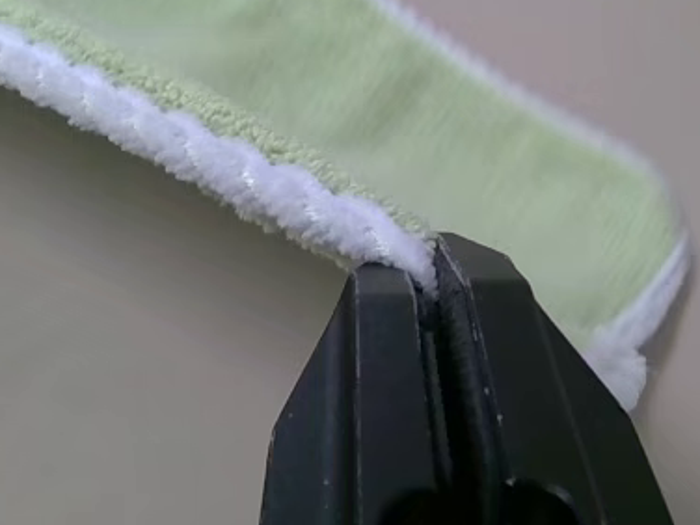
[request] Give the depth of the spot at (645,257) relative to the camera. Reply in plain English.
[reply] The estimated depth of the spot at (645,257) from the camera is 19.5 cm.
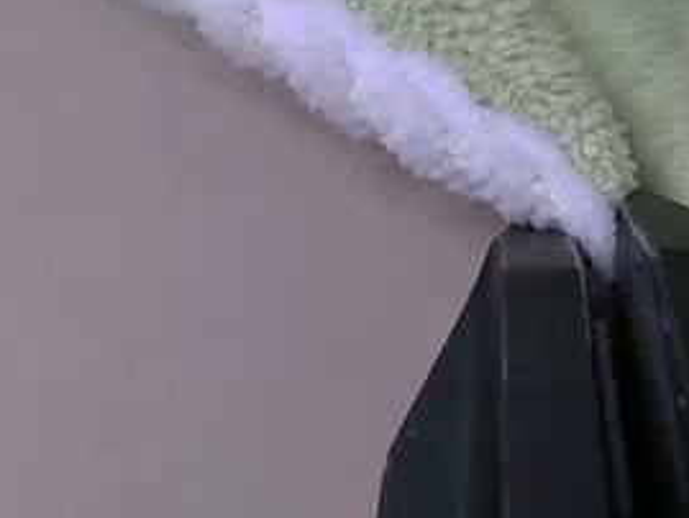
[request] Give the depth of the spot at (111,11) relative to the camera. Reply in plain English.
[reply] The estimated depth of the spot at (111,11) from the camera is 9.6 cm.
